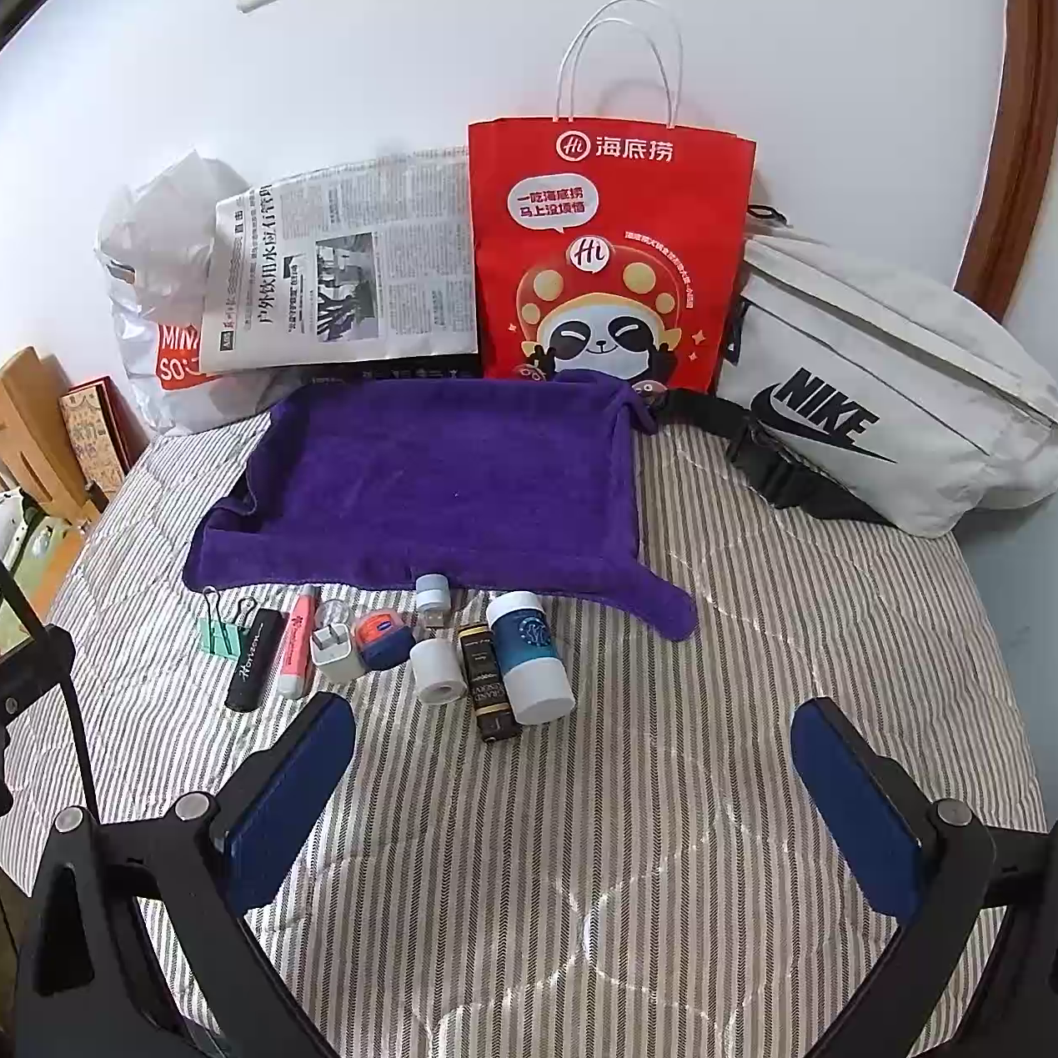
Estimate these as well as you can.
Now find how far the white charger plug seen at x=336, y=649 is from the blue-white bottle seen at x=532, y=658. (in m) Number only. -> 0.123
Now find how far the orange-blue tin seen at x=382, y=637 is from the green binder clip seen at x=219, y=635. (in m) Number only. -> 0.138
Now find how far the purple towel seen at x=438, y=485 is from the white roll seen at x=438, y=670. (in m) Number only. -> 0.179
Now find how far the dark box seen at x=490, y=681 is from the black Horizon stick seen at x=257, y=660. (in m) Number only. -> 0.168
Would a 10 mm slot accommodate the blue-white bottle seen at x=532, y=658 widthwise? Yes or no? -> no
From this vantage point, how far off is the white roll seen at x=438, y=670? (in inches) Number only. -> 11.2
